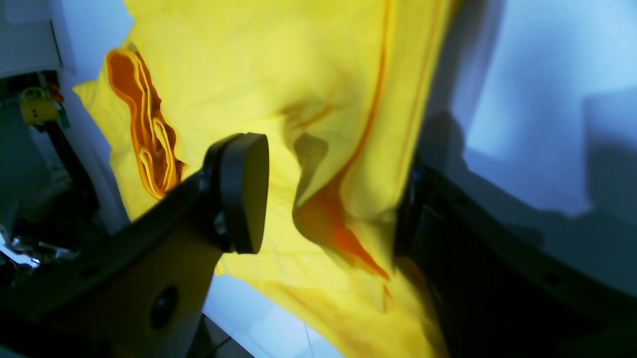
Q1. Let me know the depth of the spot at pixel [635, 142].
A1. It's about 7.5 cm away.

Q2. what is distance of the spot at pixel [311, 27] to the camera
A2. 10.7 cm or so.

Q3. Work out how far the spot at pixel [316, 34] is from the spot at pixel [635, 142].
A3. Roughly 10.6 cm in a straight line.

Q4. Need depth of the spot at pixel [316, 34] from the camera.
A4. I'd estimate 10.6 cm.

